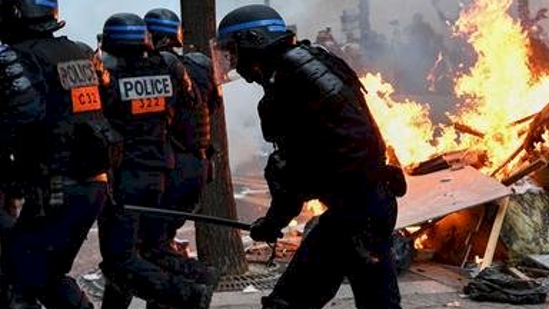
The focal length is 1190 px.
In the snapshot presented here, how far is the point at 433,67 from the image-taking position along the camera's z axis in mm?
25778

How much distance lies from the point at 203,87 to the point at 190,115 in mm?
329

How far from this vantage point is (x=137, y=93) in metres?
7.00

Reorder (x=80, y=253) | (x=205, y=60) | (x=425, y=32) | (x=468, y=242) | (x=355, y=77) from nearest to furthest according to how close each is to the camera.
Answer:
(x=355, y=77), (x=205, y=60), (x=468, y=242), (x=80, y=253), (x=425, y=32)

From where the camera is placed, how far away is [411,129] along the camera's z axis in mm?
11209

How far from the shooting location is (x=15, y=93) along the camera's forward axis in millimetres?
5221

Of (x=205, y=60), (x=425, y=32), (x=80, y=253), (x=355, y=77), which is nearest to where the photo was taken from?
(x=355, y=77)

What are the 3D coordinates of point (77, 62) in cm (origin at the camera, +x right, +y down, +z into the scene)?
(-92, -43, 552)

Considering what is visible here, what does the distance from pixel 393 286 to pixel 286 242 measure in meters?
5.93

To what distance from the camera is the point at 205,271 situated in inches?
268

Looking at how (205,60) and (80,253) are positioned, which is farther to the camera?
(80,253)

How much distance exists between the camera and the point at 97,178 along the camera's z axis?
216 inches

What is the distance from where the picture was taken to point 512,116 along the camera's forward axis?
1100cm

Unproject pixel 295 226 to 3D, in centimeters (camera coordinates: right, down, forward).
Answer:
(20, 70, 1146)

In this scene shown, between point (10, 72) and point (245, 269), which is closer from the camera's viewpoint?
point (10, 72)

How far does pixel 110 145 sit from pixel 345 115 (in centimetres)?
132

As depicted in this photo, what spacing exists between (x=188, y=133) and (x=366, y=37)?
21.4 metres

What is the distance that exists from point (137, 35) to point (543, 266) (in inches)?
144

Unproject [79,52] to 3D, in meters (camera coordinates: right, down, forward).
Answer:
(-0.92, -0.48, 5.56)

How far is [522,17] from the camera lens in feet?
74.7

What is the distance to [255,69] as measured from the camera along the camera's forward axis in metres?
4.94

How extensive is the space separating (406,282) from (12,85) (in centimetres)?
442

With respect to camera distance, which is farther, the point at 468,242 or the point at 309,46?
the point at 468,242
